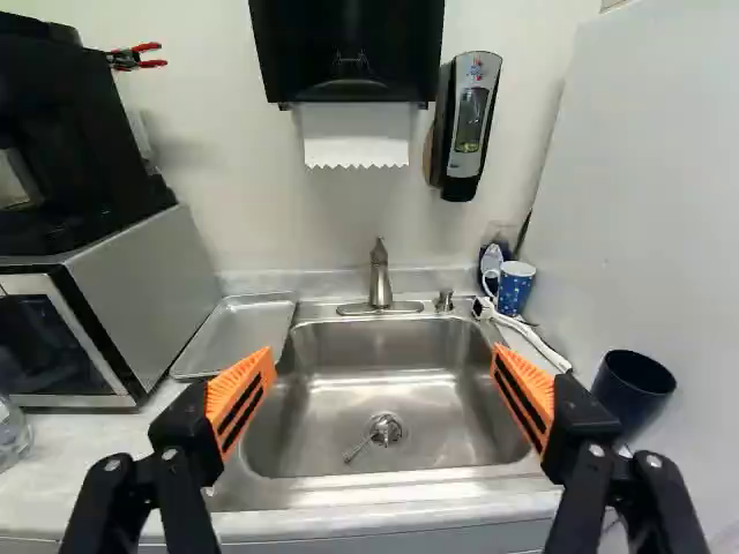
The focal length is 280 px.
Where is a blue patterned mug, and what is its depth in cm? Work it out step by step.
Location: (516, 274)
Opposite edges: (504, 314), (519, 262)
Apparent span = √((519 − 504)² + (314 − 262)²) = 54 px
Actual span ≈ 15.0 cm
Distance from the camera = focal length × actual span ÷ apparent span = 280 × 15.0 ÷ 54 = 77.8 cm
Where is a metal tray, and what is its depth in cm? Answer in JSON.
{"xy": [245, 323], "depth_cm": 79.1}
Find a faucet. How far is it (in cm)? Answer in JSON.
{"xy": [383, 294], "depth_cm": 77.1}
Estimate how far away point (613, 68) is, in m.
0.47
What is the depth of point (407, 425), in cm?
74.0
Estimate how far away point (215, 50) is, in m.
0.58
